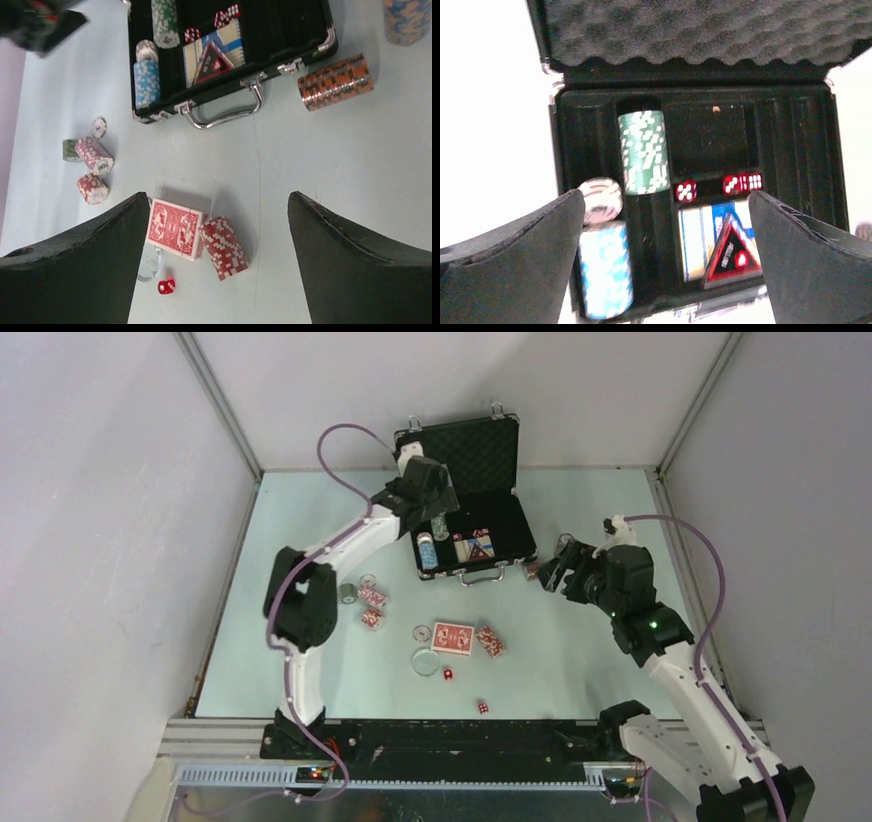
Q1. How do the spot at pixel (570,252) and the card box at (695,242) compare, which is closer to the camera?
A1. the spot at pixel (570,252)

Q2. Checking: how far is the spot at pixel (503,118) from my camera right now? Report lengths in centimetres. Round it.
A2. around 26 cm

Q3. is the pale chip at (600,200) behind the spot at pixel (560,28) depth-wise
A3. yes

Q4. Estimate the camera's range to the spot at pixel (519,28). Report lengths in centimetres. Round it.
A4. around 27 cm

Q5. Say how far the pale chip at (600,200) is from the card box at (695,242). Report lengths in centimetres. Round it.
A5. around 10 cm

